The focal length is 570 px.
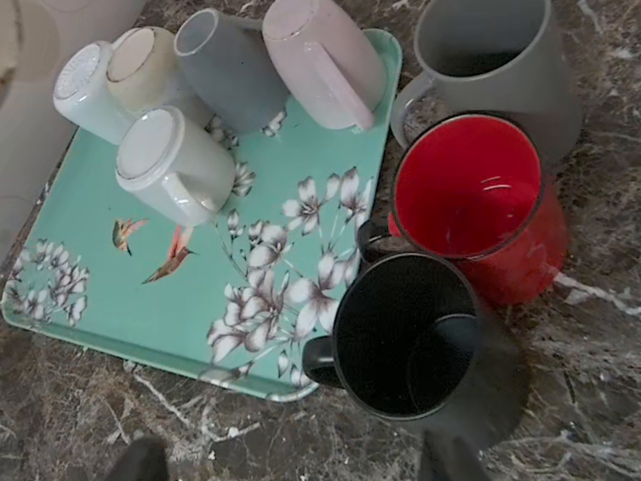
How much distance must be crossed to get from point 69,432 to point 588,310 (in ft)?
1.455

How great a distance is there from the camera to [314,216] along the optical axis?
0.479 meters

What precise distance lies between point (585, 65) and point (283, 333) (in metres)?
0.290

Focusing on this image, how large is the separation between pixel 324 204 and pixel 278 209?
0.153 feet

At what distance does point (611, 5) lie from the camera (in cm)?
41.4

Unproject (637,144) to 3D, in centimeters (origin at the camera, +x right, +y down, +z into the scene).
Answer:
(20.3, -6.0, 37.4)

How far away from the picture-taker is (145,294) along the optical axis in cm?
55.0

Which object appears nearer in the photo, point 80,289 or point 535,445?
point 535,445

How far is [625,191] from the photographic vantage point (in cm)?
36.9

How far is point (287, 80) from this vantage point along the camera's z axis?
1.506 feet

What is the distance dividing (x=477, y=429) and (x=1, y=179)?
0.681m

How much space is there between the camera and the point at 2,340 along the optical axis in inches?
25.45

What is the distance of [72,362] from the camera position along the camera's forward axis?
574 mm

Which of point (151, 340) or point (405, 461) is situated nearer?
point (405, 461)

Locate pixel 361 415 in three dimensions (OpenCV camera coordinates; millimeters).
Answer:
(26, 105, 407)

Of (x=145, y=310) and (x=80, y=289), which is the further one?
(x=80, y=289)

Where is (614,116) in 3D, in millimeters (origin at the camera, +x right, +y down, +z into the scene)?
(197, -80, 387)

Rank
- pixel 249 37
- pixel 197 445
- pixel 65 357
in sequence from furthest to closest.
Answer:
pixel 65 357
pixel 249 37
pixel 197 445

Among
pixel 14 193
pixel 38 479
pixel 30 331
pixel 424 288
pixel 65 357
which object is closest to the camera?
pixel 424 288

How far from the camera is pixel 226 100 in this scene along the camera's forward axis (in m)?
0.518

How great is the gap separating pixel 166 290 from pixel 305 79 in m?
0.226

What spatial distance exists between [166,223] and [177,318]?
101 mm

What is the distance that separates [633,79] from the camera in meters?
0.388
